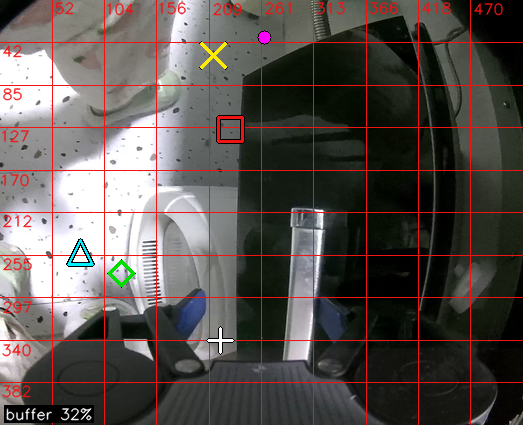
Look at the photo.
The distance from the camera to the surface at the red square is sixty-nine centimetres.
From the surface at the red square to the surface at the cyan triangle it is fifty-five centimetres.
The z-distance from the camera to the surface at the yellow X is sixty centimetres.
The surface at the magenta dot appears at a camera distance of seventy centimetres.
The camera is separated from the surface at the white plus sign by thirty-six centimetres.
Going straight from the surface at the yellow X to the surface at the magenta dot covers twenty-eight centimetres.
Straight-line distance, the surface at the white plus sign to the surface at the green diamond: thirty-five centimetres.
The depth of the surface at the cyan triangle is forty-six centimetres.
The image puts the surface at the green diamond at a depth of fifty-four centimetres.
